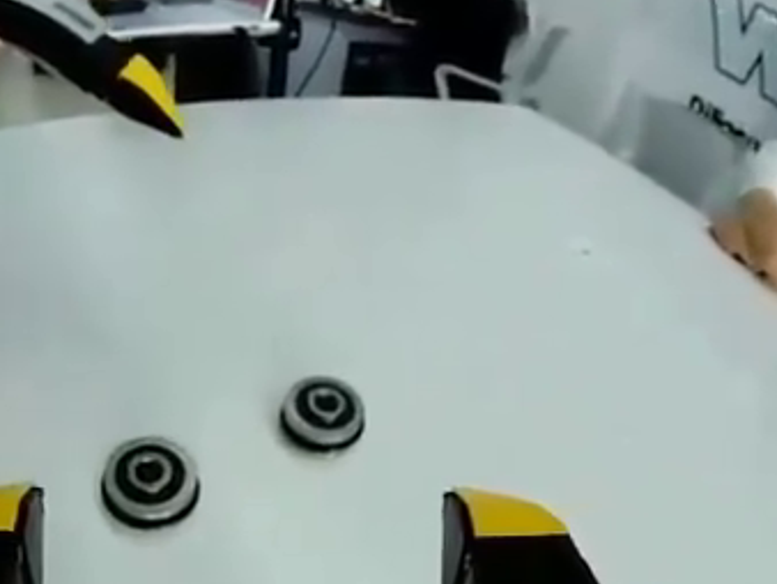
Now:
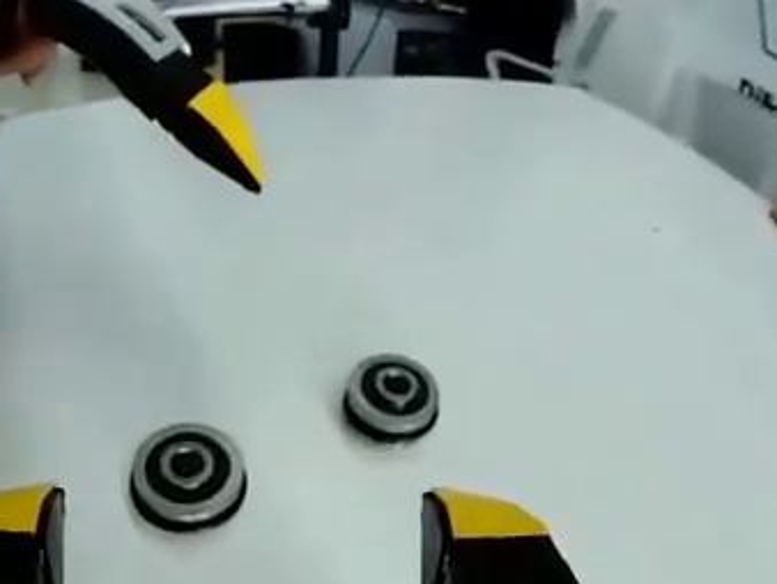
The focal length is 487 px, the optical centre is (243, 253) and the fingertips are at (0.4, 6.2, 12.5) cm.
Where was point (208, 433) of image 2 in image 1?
[166, 445]
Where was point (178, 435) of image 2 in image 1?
[141, 447]
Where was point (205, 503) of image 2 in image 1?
[165, 504]
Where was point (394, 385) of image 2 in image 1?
[324, 403]
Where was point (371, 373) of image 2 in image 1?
[304, 393]
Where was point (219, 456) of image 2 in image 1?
[176, 465]
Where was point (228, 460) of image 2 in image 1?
[184, 469]
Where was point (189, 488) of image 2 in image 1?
[152, 491]
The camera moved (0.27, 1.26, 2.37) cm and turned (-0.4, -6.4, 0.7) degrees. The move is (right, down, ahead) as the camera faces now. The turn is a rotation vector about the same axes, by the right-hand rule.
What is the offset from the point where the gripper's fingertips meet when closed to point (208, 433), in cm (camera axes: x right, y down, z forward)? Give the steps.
Same point in image 1: (166, 445)
Lens distortion: too large to triangulate
Depth ~ 17.9 cm
Right of the camera ~ -1.4 cm
Down from the camera ~ 7.0 cm
From the fingertips = (right, down, depth) - fingertips = (-1.4, 7.0, 17.9) - (0.4, 6.2, 12.5) = (-1.8, 0.8, 5.4) cm
Between the fingers? no
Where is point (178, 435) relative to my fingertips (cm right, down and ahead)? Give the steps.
Same point in image 1: (141, 447)
Lens distortion: too large to triangulate
Depth ~ 17.7 cm
Right of the camera ~ -2.5 cm
Down from the camera ~ 7.0 cm
From the fingertips = (right, down, depth) - fingertips = (-2.5, 7.0, 17.7) - (0.4, 6.2, 12.5) = (-2.9, 0.8, 5.2) cm
Between the fingers? no
